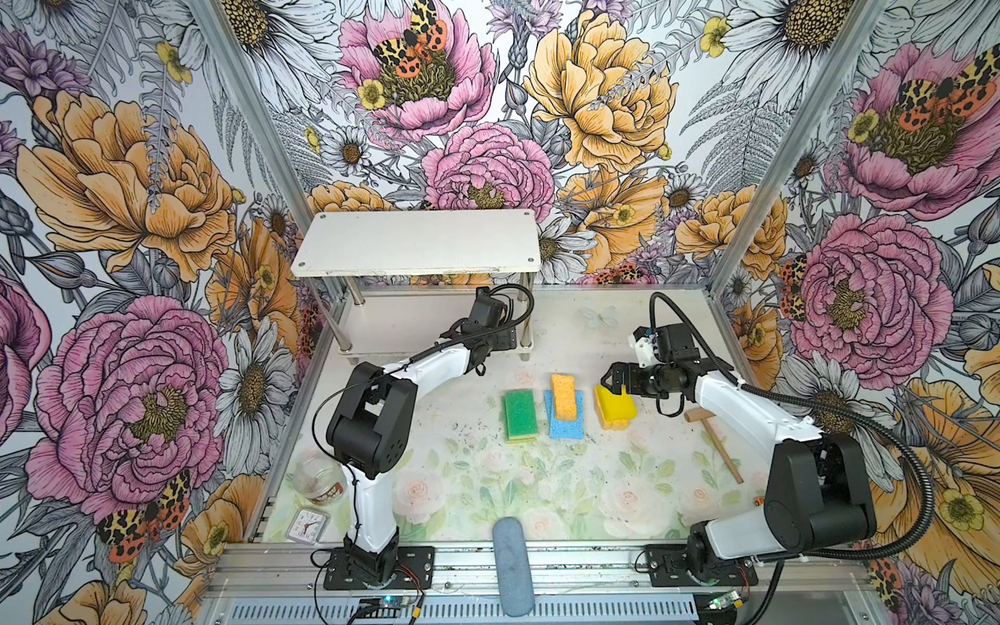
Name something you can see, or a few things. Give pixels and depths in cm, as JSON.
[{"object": "grey oval pad", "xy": [514, 573], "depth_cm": 71.4}, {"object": "small white alarm clock", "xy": [305, 526], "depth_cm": 77.9}]
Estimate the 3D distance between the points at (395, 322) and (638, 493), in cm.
73.8
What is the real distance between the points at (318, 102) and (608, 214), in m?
0.750
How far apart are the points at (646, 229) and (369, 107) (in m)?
0.774
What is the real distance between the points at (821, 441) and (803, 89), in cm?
80.3
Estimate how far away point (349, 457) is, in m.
0.531
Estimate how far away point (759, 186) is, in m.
1.025
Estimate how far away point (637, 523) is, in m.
0.811
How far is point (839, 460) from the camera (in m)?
0.473
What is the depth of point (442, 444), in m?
0.922
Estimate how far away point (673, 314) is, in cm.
66.5
